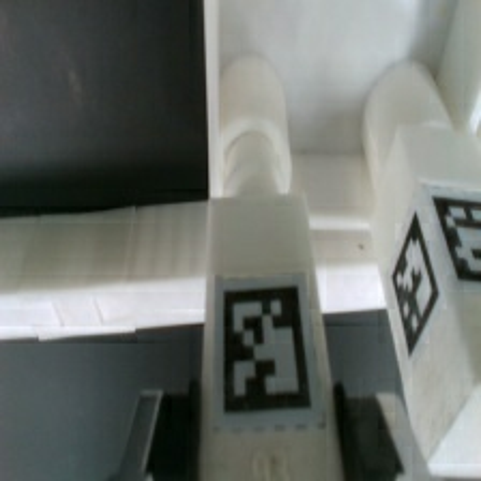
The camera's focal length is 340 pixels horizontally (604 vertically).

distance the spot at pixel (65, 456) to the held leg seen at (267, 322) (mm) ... 293
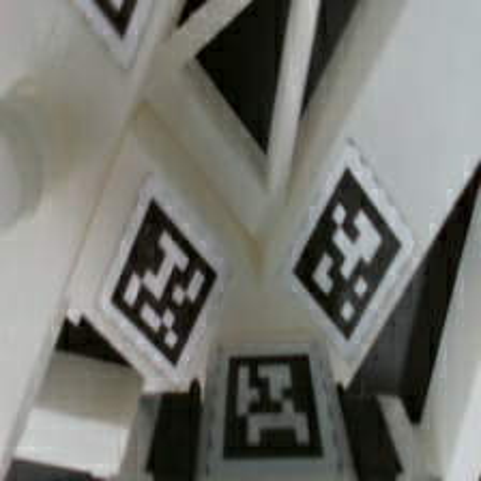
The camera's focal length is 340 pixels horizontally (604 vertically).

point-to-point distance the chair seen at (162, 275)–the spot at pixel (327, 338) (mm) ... 44
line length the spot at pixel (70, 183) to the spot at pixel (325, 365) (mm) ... 64
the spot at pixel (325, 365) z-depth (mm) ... 78
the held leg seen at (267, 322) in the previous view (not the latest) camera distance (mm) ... 75
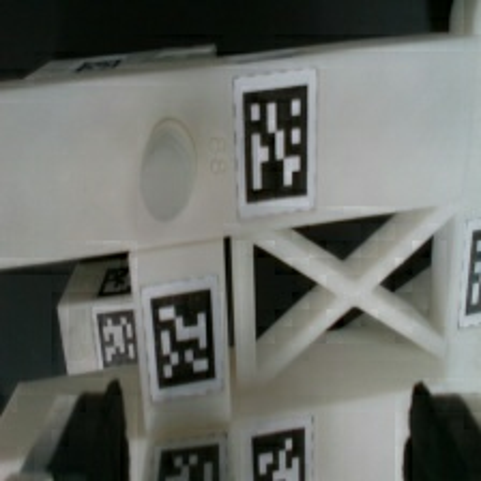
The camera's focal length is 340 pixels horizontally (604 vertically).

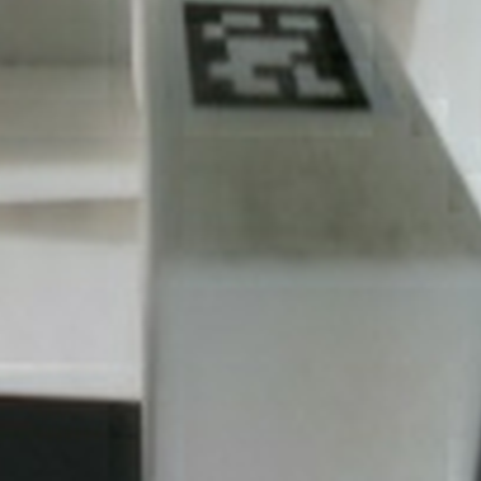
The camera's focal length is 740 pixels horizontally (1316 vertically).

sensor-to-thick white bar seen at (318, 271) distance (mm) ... 64
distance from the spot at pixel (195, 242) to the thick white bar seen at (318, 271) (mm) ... 10
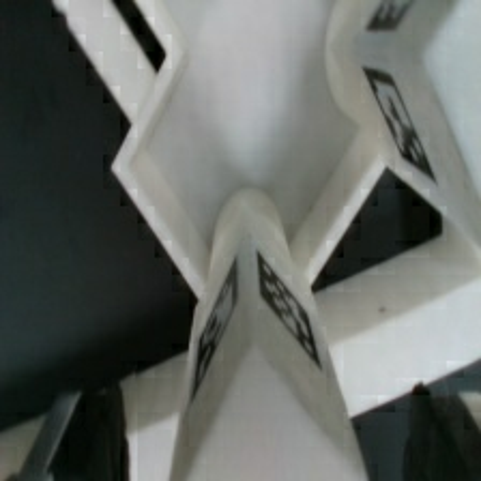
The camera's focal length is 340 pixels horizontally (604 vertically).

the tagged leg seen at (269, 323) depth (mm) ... 76
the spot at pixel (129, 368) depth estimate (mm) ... 168
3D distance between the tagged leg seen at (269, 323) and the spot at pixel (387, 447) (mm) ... 135
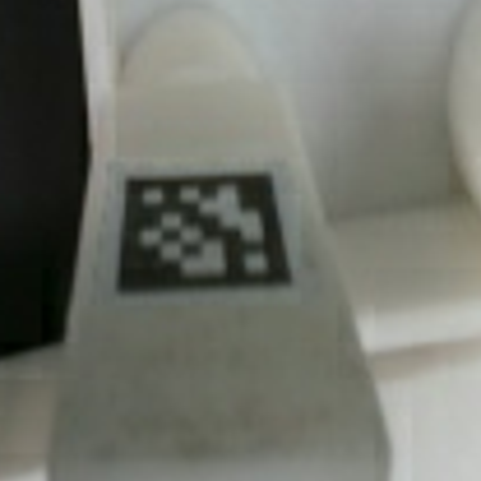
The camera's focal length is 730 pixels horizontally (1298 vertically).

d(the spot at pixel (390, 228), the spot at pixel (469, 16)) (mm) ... 29
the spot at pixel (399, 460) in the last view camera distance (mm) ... 139
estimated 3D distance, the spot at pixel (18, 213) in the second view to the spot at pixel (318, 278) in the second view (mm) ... 67
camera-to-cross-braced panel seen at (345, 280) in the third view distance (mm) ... 129
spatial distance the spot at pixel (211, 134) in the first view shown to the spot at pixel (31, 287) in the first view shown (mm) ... 100
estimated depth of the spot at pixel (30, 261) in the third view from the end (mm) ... 136
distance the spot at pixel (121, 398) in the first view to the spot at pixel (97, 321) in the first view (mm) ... 105
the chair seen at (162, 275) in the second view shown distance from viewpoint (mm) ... 85
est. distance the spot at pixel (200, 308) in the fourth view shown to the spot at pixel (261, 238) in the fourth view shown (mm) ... 7
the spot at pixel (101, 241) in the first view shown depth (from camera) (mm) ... 171
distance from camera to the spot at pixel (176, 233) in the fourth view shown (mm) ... 64
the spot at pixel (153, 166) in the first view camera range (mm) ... 170
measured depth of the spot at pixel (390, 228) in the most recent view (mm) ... 153
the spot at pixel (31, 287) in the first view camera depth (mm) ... 162
